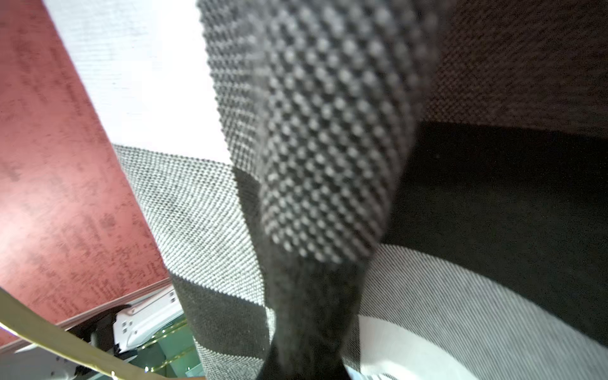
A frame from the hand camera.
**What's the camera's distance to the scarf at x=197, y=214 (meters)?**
0.098

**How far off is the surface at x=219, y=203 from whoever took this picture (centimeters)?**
9.1

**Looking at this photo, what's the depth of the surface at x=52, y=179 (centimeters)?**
47.1

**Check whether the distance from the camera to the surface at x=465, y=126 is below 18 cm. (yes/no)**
yes

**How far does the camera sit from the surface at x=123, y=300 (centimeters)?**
64.4

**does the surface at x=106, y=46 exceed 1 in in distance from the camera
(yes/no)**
yes

